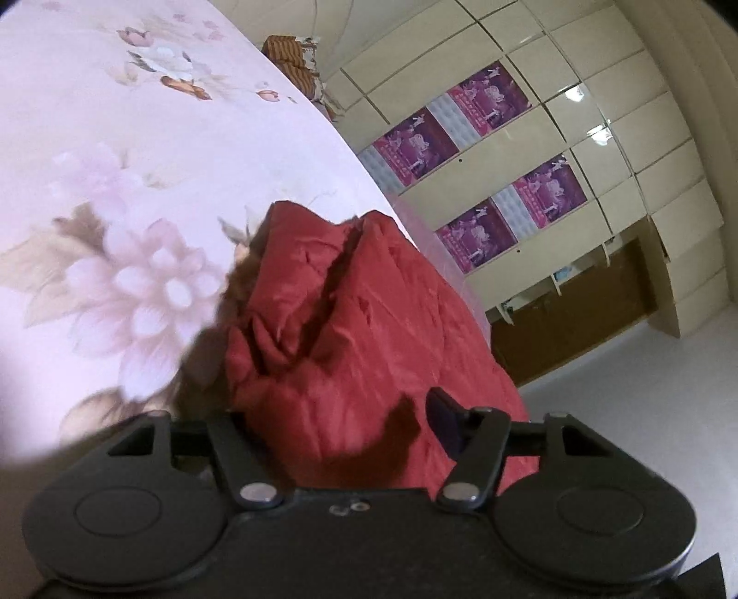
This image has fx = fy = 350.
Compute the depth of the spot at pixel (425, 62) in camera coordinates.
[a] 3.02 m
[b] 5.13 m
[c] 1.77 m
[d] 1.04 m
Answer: c
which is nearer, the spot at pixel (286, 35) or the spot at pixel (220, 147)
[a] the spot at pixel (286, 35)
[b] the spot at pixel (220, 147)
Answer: b
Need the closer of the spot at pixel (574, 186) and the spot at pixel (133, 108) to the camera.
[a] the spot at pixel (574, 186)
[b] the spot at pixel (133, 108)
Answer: b
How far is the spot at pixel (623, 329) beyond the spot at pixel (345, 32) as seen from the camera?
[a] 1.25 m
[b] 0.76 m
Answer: a
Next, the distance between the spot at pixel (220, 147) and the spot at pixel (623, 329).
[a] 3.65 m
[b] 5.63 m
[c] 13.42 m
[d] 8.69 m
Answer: a
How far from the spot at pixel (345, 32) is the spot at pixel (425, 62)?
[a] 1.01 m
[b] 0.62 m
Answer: b
